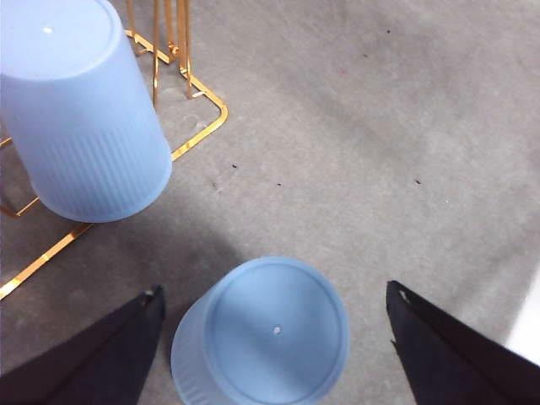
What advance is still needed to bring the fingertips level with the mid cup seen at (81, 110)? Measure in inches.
roughly 2.4 inches
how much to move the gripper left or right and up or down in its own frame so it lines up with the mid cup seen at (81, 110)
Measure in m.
left by 0.083 meters, up by 0.051 meters
